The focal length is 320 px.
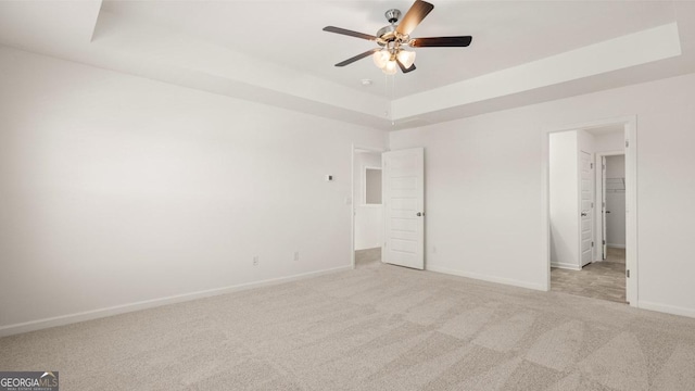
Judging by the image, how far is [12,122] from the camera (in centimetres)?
292

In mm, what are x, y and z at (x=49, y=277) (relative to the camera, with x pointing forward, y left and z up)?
(3080, 2844, -782)

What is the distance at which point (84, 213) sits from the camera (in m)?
3.25

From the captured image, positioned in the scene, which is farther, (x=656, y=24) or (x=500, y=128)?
(x=500, y=128)

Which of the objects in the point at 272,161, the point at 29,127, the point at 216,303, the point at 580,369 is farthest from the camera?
the point at 272,161

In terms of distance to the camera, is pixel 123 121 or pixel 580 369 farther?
pixel 123 121

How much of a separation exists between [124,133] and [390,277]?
398 cm

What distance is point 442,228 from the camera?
5.52 m

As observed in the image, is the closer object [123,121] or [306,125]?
[123,121]

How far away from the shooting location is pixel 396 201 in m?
6.06

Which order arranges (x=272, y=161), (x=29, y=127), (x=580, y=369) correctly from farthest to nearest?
(x=272, y=161)
(x=29, y=127)
(x=580, y=369)

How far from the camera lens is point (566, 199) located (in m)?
5.89

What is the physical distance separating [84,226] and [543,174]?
5.49m

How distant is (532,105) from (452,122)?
123 cm

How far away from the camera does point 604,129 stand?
6172 mm

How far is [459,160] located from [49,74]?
524 cm

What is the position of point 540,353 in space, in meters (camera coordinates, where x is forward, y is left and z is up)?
(2.58, -1.54, -1.26)

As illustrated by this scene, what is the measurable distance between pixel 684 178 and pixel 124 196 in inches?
237

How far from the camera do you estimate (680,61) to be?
10.2 ft

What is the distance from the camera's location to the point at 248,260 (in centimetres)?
440

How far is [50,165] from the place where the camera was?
308 cm

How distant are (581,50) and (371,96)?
2691 millimetres

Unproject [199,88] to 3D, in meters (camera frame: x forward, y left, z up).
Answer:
(3.92, 1.80, 1.30)
